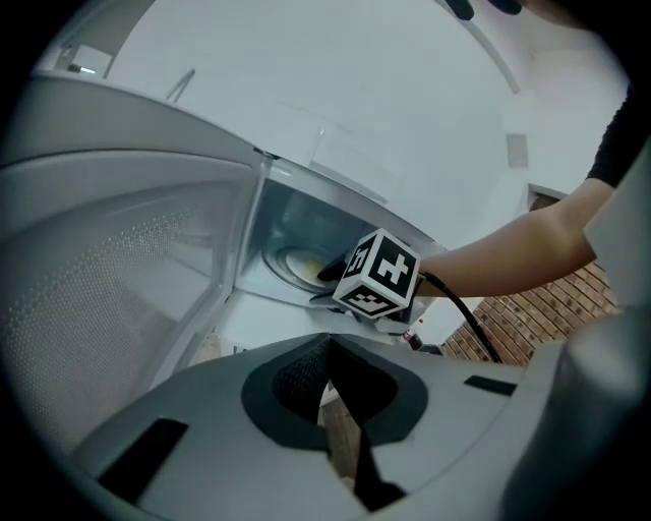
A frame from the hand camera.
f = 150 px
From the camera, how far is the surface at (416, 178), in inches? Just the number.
20.6
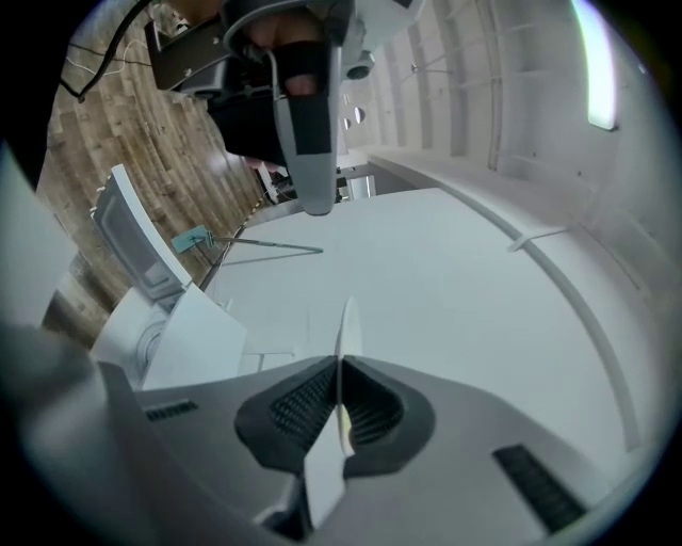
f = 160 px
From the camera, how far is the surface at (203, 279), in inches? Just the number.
40.0
